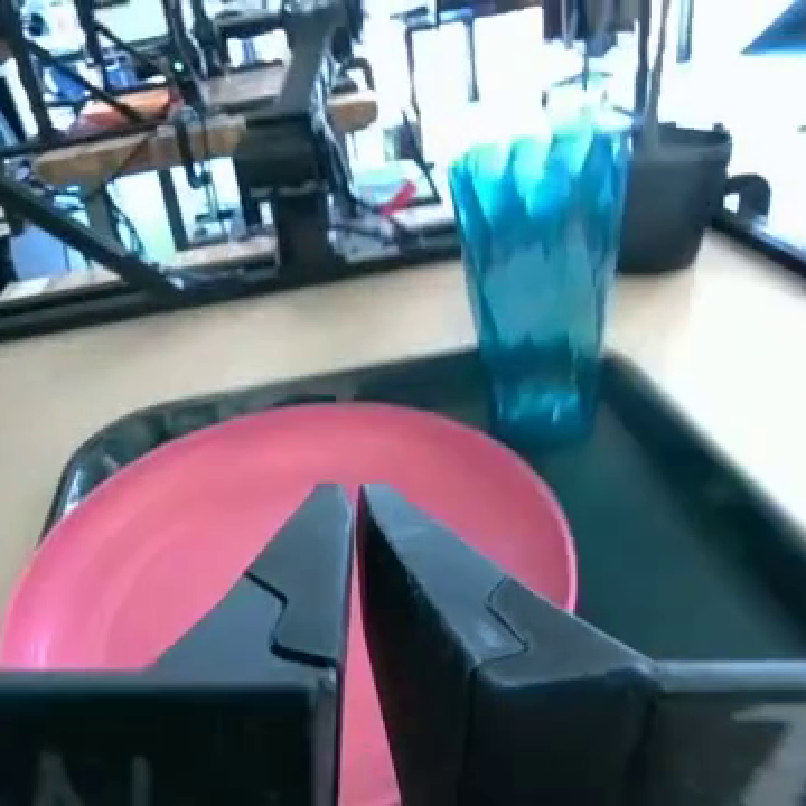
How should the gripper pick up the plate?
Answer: Pinch it gently by the rim.
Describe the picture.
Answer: A dark gripper points at a pink plate on a dark tray beside a translucent blue cup, with a black container and cluttered equipment behind.
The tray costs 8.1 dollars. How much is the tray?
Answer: The tray costs 8.1 dollars.
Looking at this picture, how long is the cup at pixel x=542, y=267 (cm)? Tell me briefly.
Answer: 17.0cm or so.
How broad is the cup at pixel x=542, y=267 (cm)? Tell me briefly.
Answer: Best guess: 7.5cm.
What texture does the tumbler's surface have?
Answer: It has a faceted, rippled surface.
